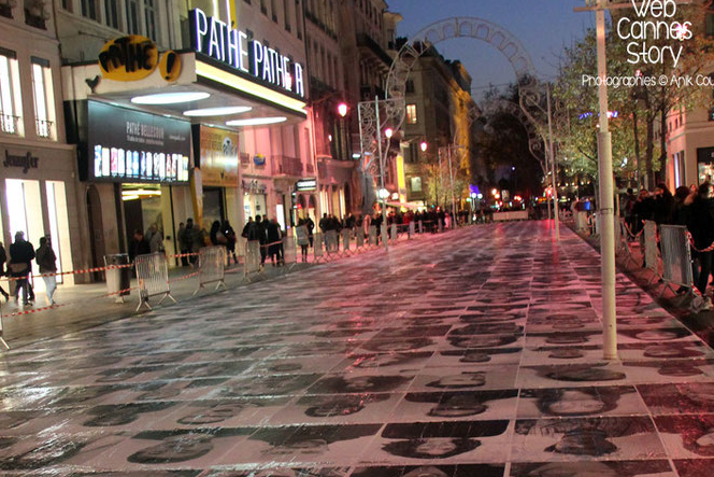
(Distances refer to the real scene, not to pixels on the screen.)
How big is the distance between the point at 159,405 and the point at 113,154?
20599 mm

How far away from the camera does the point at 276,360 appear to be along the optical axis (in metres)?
10.3

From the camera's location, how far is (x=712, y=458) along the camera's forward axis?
5.50 metres

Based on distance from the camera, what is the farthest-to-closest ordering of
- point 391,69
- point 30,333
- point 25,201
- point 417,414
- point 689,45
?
point 391,69 > point 689,45 > point 25,201 > point 30,333 > point 417,414

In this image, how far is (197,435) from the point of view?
697 cm

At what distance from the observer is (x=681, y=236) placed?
42.2 ft

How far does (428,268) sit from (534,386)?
53.3 ft

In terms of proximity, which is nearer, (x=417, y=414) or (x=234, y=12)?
(x=417, y=414)

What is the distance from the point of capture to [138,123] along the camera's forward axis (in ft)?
95.4

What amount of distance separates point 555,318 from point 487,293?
160 inches

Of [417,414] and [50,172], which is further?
[50,172]

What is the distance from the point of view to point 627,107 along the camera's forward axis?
33.5 m

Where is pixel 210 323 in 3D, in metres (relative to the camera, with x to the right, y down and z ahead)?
(-2.68, 1.55, 14.92)

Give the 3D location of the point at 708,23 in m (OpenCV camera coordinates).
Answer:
(18.47, -11.33, 44.29)

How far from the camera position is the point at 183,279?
26580mm

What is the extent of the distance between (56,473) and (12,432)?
5.70ft

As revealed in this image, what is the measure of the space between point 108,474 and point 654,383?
4852 millimetres

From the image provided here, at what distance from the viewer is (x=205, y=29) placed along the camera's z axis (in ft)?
88.5

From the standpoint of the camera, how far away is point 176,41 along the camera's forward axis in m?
33.7

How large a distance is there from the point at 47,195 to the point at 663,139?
2130cm

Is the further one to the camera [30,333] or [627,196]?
[627,196]

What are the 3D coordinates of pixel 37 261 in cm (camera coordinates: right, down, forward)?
(-837, 59, 2118)

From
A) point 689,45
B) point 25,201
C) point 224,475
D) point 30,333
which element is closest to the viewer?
point 224,475
